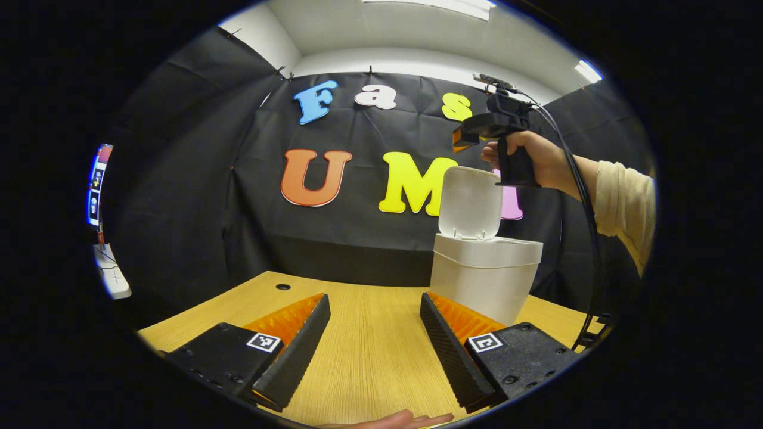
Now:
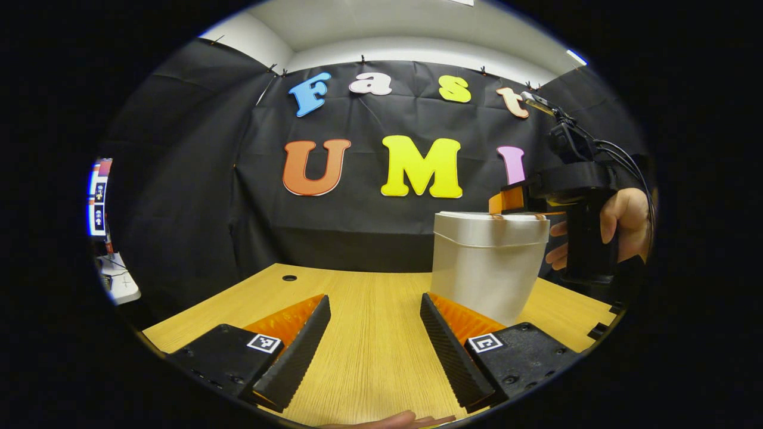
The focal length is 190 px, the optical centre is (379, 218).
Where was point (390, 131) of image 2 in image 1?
[391, 147]
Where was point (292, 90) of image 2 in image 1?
[297, 96]
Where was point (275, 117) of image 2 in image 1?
[277, 121]
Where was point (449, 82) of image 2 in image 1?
[453, 100]
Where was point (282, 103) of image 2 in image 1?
[286, 108]
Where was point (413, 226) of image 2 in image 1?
[408, 243]
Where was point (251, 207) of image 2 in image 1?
[246, 212]
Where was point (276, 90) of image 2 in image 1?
[281, 93]
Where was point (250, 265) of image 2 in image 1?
[241, 272]
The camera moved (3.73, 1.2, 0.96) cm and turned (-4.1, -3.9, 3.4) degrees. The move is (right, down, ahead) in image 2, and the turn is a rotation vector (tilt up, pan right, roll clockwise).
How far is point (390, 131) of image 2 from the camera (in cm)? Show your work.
Match in image 1: (391, 147)
Lens distortion: too large to triangulate
Estimated depth ≈ 74.8 cm
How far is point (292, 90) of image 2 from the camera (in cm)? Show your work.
Match in image 1: (297, 96)
Lens distortion: too large to triangulate
Estimated depth ≈ 79.6 cm
